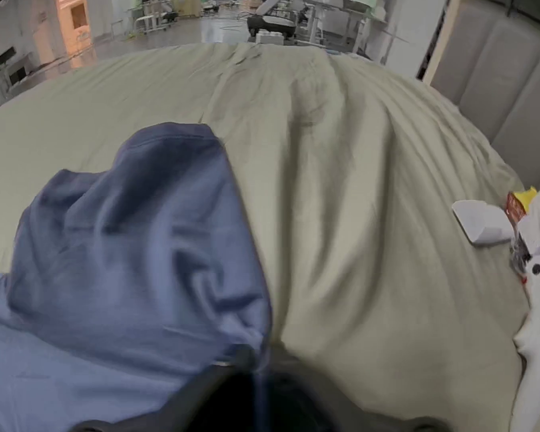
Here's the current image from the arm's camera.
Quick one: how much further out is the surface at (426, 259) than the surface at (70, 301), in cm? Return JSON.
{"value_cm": 4.5}
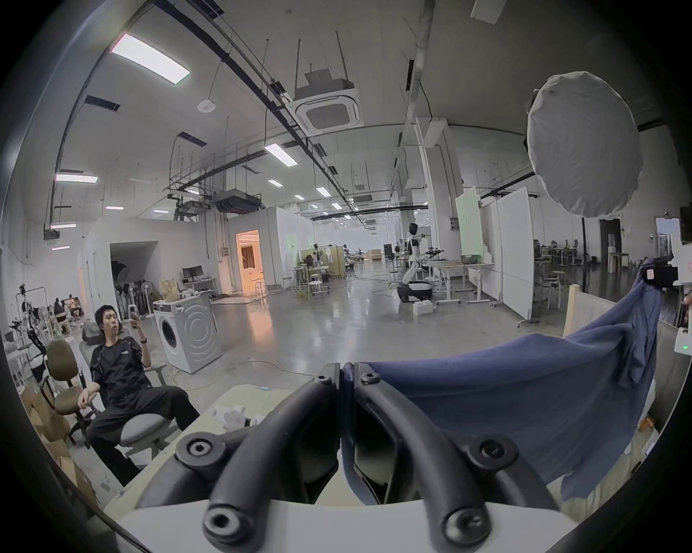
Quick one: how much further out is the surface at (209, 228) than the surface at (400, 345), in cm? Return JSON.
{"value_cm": 371.2}
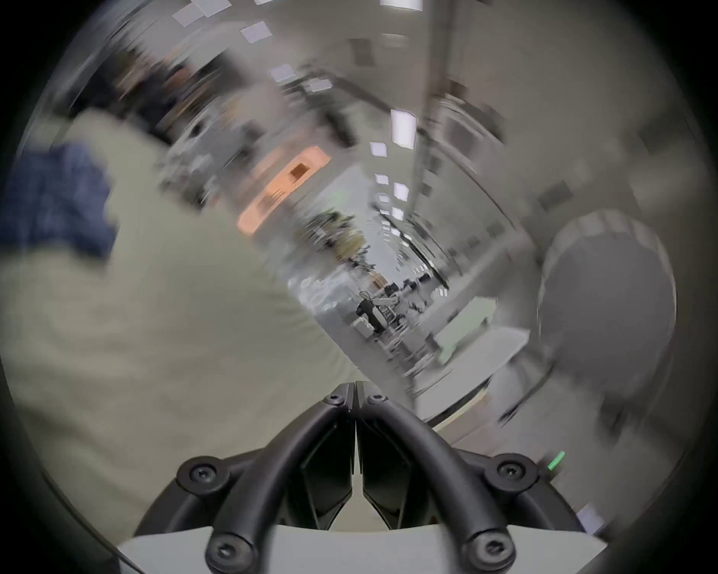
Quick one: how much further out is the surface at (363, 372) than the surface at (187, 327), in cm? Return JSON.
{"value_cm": 203.4}
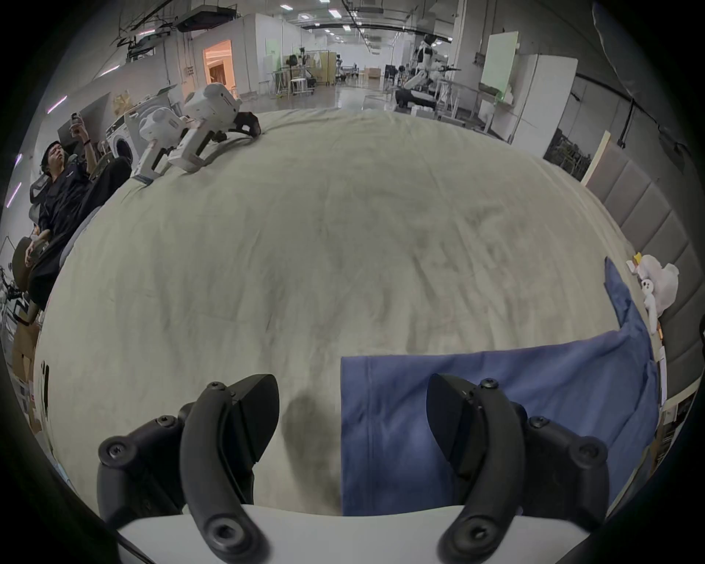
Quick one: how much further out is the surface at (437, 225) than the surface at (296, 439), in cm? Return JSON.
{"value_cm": 11.0}
